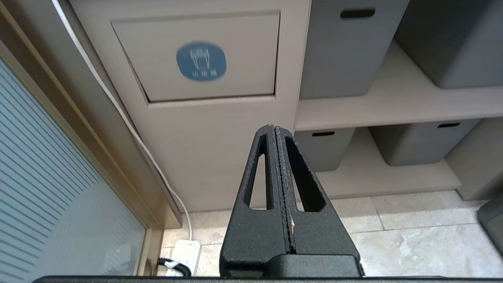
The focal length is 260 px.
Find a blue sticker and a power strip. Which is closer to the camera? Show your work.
Blue sticker: at (201, 62), depth ≈ 52.3 cm
Power strip: at (186, 252), depth ≈ 89.3 cm
Comparison: 52.3 < 89.3
Closer: blue sticker
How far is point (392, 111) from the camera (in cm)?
73.0
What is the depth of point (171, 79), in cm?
55.2
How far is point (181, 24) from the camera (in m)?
0.46
